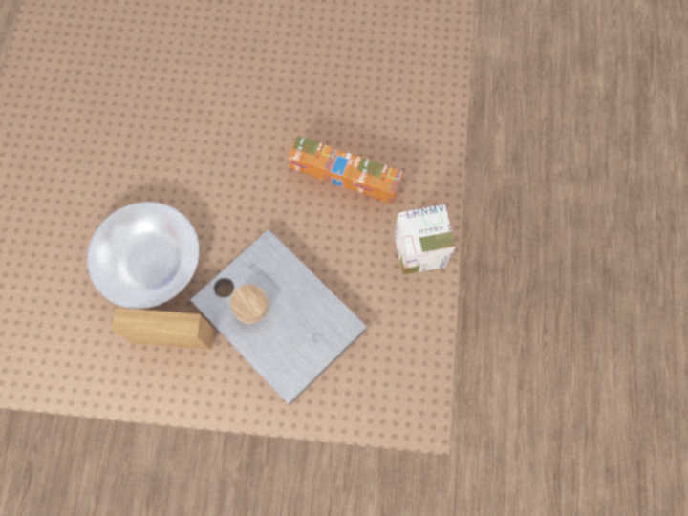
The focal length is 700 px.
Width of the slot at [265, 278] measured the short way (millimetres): 10 mm
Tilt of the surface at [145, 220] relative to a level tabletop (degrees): 44 deg
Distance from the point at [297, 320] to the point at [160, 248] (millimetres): 232 mm
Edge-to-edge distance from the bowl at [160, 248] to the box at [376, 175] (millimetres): 169 mm
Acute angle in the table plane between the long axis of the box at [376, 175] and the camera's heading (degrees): 68 deg
